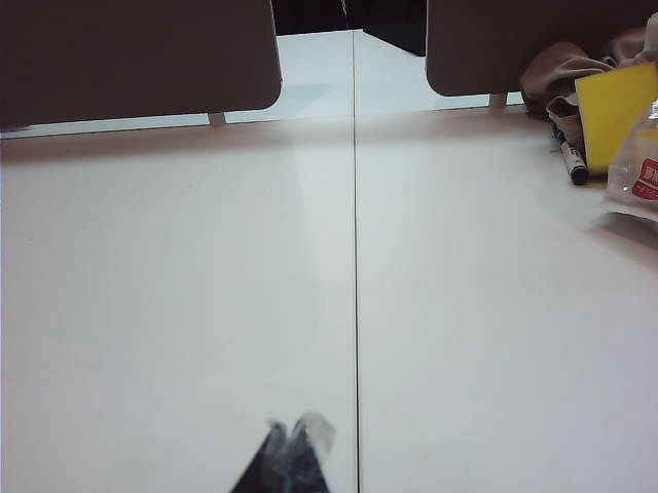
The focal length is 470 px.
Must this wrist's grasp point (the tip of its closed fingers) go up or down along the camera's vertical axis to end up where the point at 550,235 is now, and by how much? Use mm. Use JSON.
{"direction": "up", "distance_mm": 45}

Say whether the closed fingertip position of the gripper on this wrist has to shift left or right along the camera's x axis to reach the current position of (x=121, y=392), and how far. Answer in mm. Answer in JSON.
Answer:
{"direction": "left", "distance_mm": 118}

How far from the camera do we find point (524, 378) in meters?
0.267

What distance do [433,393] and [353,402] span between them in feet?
0.148

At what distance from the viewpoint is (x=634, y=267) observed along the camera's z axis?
344 millimetres

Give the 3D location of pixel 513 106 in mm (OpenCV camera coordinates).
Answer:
(255, -198, 671)

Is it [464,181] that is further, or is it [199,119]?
[199,119]

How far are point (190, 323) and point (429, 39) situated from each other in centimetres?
48.5

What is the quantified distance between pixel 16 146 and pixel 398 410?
692 mm

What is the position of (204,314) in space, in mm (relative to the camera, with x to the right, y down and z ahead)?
(-94, 50, 335)

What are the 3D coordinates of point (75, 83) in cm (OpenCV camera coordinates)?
(-35.7, -22.3, 64.7)

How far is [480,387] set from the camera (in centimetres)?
26.3

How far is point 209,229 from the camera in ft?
1.429

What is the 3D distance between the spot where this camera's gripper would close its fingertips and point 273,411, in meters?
0.176

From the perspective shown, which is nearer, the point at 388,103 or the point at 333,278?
the point at 333,278

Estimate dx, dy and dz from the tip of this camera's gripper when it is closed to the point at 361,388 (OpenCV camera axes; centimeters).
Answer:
(2.4, 4.6, 17.3)

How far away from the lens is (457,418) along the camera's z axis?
248 millimetres

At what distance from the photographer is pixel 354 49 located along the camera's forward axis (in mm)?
1058

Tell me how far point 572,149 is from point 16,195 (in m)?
0.614

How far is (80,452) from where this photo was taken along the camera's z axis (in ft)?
0.813

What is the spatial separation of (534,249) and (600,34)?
379mm

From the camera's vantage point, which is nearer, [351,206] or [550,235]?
[550,235]

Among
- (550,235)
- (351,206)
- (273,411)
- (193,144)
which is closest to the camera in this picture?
(273,411)

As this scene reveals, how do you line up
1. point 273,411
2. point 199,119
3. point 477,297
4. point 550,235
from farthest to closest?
point 199,119 → point 550,235 → point 477,297 → point 273,411

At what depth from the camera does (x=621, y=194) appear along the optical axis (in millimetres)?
378

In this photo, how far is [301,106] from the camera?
0.741 meters

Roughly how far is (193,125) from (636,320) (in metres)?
0.609
